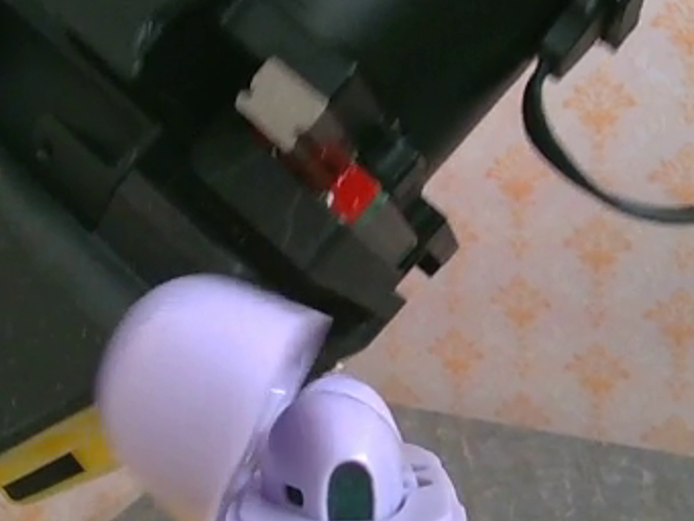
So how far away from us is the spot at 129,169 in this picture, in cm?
I'd say 9.9 cm.
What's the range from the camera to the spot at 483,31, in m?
Somewhere near 0.117 m.
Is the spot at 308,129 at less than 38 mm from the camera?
no
